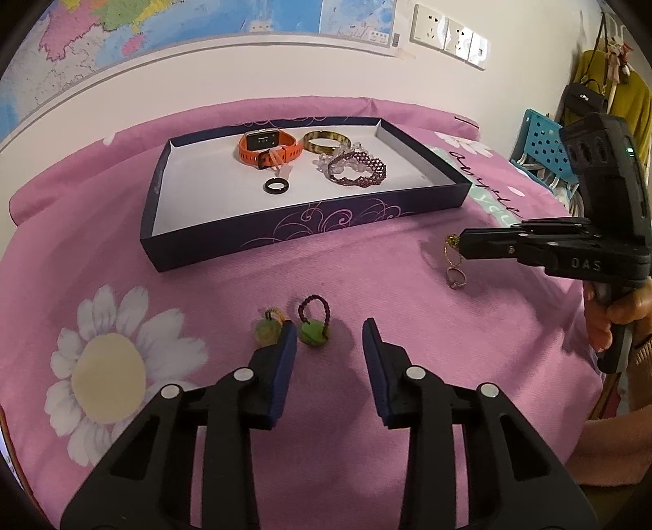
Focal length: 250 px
Input: How far does the paler green pendant at (267,329) sit from the dark purple tray at (285,235)?
Output: Around 74 mm
Input: What's the distance to point (394,440) from the camera position?
Output: Around 99 mm
Input: Of the two, the paler green pendant at (267,329) and the dark purple tray at (285,235), which is closest to the camera?
Output: The paler green pendant
Input: How far away does point (230,314) sit from the point where this was shot?
Output: Around 136 mm
Input: Compute the depth of the pink daisy-print cloth at (408,326) in camera coordinates.
Output: Around 145 mm
